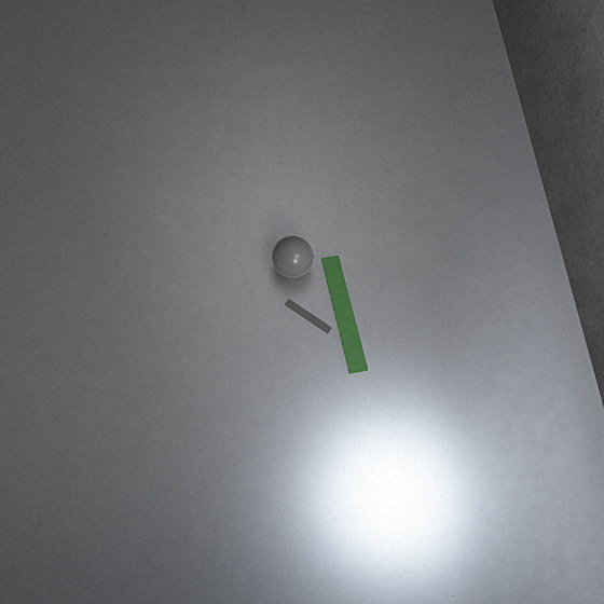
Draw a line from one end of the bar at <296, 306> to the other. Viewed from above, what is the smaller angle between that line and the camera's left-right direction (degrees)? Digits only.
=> 35
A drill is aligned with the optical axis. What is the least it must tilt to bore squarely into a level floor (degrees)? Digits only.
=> 23
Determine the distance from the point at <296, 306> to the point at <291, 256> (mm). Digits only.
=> 72
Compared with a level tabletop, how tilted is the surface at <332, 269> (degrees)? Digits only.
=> 0
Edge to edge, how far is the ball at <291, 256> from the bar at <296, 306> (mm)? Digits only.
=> 29
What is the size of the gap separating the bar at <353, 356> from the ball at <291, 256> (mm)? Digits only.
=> 21
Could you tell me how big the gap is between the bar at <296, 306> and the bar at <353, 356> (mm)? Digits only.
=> 8
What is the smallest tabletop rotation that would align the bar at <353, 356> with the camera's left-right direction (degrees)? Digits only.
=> 78
